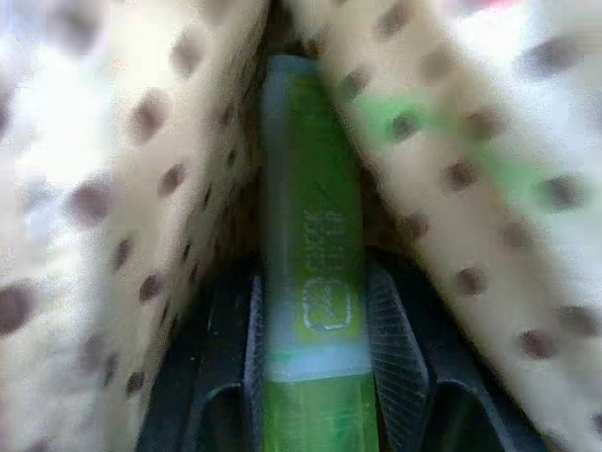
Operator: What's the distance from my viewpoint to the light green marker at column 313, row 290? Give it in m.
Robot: It's 0.082 m away.
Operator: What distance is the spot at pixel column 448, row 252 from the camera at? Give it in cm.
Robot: Looks like 6.1 cm.
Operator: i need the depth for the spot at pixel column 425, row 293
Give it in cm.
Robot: It's 7.2 cm away.
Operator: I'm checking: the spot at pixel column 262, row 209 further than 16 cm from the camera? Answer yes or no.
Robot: No.
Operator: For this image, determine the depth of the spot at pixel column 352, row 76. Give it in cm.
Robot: Roughly 6.1 cm from the viewpoint.
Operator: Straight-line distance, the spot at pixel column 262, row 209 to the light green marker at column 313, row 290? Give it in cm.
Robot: They're about 2.0 cm apart.
